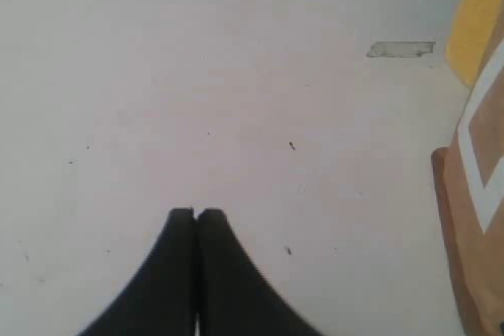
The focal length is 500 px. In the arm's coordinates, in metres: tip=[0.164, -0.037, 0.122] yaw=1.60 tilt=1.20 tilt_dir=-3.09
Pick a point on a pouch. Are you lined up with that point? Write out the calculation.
Pouch: pixel (486, 153)
Going straight down, the gripper lands: below the picture
Gap right in the picture: about 0.131 m
Gap up in the picture: about 0.092 m
Picture right, in the arm's axes = (cos(yaw), sin(yaw)) = (cos(1.60), sin(1.60)) = (-0.029, 1.000)
Picture up, in the arm's axes = (-sin(yaw), cos(yaw)) = (-1.000, -0.029)
Move = gap right * picture right + gap up * picture up = 0.131 * (-0.029, 1.000) + 0.092 * (-1.000, -0.029) = (-0.096, 0.128) m
Target = tip + move = (0.164, -0.037) + (-0.096, 0.128) = (0.068, 0.091) m
Distance to move = sqrt((-0.096)^2 + 0.128^2) = 0.160 m
Lined up (within 0.02 m)? 0.160 >= 0.02, so no
